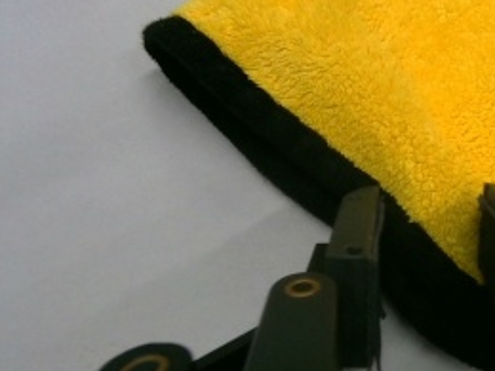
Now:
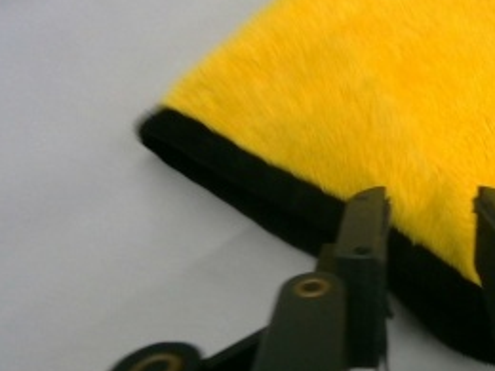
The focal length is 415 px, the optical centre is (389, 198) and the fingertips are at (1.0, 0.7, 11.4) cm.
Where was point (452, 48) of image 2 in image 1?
out of view
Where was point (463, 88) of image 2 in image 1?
out of view
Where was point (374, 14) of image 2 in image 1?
out of view
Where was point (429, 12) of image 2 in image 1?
out of view
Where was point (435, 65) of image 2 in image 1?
[480, 34]
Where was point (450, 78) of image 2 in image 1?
[494, 51]
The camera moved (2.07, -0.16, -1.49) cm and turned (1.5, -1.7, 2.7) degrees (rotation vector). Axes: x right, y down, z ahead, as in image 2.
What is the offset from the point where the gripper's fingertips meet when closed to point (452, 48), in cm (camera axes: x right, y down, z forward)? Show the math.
In image 1: out of view, so can't triangulate
Estimated depth ~ 16.1 cm
Right of the camera = (x - centre x) * depth / focal length = (452 - 389) * 16.1 / 415 = 2.4 cm
Down from the camera = (y - centre y) * depth / focal length = (48 - 198) * 16.1 / 415 = -5.8 cm
From the fingertips = (right, down, depth) - fingertips = (2.4, -5.8, 16.1) - (1.0, 0.7, 11.4) = (1.4, -6.5, 4.7) cm
Between the fingers? no
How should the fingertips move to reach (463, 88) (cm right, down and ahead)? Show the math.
In image 1: out of view, so can't triangulate
Estimated depth ~ 15.4 cm
Right of the camera = (x - centre x) * depth / focal length = (463 - 389) * 15.4 / 415 = 2.7 cm
Down from the camera = (y - centre y) * depth / focal length = (88 - 198) * 15.4 / 415 = -4.1 cm
From the fingertips = (right, down, depth) - fingertips = (2.7, -4.1, 15.4) - (1.0, 0.7, 11.4) = (1.7, -4.8, 4.0) cm
Between the fingers? no
